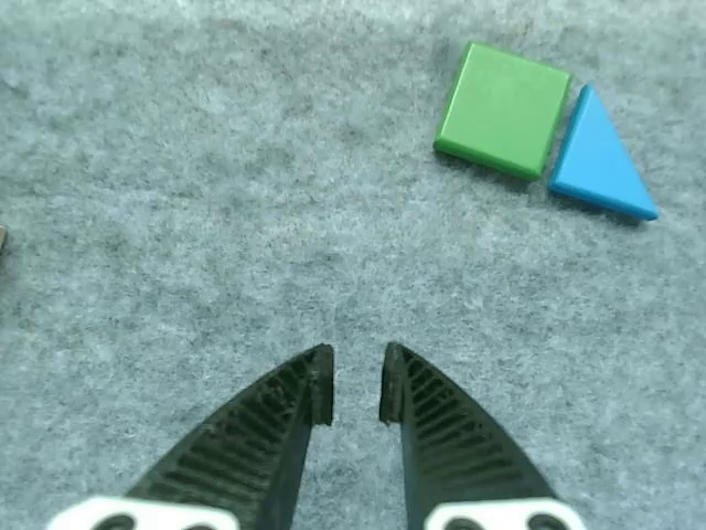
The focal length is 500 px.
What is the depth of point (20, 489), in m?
0.158
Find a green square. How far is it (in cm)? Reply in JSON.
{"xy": [505, 102], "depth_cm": 16.0}
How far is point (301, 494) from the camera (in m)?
0.158
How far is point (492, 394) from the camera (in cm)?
15.9
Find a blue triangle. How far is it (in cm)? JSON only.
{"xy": [597, 171], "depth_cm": 16.1}
